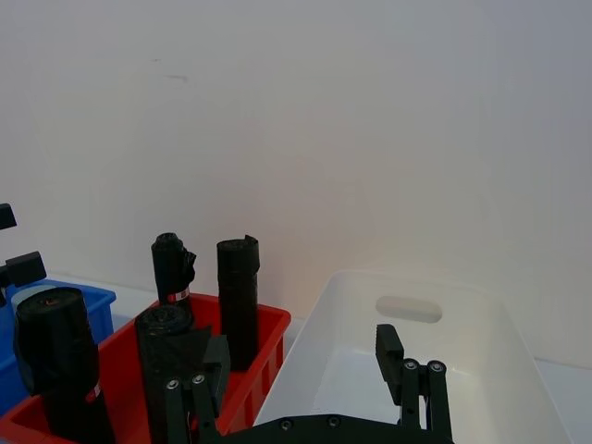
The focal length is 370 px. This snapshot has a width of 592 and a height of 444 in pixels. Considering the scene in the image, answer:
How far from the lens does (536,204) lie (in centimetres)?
42.2

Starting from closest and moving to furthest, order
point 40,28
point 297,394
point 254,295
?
point 297,394 → point 254,295 → point 40,28

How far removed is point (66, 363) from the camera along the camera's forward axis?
0.29m

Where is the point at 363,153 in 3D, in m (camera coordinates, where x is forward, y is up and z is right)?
(0.463, 0.088, 0.087)

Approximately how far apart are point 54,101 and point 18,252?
1.063 ft

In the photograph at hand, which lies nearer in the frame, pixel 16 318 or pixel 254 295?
pixel 16 318

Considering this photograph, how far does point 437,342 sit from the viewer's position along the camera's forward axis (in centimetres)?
44.9

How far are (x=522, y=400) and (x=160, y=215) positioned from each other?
51.9 centimetres

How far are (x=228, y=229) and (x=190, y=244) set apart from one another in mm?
78

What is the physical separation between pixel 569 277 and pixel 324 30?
42.0 cm

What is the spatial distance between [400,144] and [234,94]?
0.746ft

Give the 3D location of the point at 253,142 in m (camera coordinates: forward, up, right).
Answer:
(0.501, 0.109, -0.056)

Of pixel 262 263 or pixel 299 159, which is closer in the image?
pixel 299 159

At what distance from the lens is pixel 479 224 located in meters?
0.45

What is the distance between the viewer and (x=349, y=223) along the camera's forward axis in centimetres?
49.7

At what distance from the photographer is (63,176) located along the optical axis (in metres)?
0.62

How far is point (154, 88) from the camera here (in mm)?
521

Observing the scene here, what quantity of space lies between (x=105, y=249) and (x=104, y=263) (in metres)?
0.03

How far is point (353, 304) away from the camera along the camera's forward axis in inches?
18.49

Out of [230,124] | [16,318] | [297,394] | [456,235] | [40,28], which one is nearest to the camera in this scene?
[16,318]

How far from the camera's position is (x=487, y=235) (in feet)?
1.48

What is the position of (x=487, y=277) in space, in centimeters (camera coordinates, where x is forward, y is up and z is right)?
(46.6, -7.0, 24.8)

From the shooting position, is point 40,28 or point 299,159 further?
point 40,28
